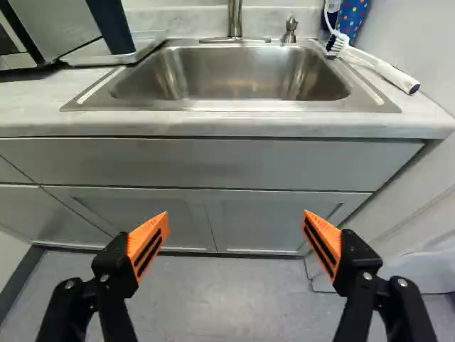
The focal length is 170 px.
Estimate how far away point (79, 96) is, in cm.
35.2
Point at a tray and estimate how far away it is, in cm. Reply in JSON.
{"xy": [145, 48], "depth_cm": 51.5}
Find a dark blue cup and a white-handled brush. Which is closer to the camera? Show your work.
Dark blue cup: pixel (114, 26), depth ≈ 44.0 cm
White-handled brush: pixel (382, 69), depth ≈ 38.5 cm
Depths: 38.5 < 44.0
Closer to the camera: white-handled brush
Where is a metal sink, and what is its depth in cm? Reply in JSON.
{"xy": [234, 73], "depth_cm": 65.0}
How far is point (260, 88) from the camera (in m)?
0.681
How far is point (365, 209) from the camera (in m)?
0.498
